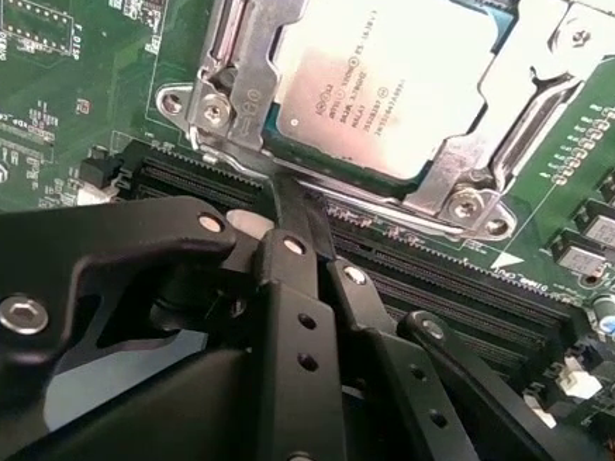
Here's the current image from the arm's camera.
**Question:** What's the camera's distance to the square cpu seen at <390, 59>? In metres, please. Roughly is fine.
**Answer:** 0.13 metres

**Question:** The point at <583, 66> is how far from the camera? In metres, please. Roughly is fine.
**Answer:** 0.13 metres

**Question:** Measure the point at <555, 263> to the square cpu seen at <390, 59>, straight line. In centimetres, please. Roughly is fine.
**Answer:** 7 centimetres

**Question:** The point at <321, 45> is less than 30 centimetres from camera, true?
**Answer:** Yes

